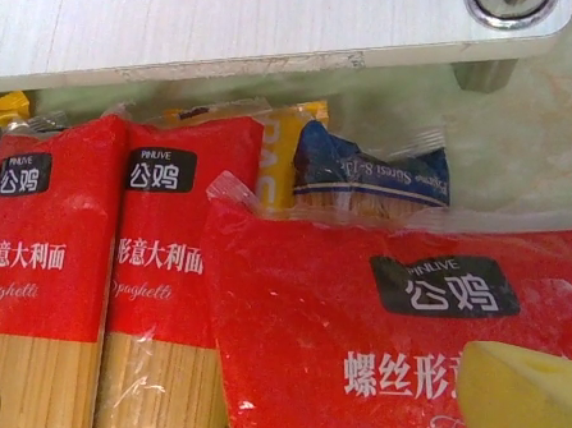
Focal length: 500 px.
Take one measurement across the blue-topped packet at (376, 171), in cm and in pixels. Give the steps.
Real size ≈ 7.4 cm
Endpoints: (294, 166), (448, 176)
Size in the image = sqrt((448 - 294)^2 + (176 - 166)^2) = 154 px
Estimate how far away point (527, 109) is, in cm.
23.7
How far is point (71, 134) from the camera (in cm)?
23.8
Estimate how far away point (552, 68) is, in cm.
23.9
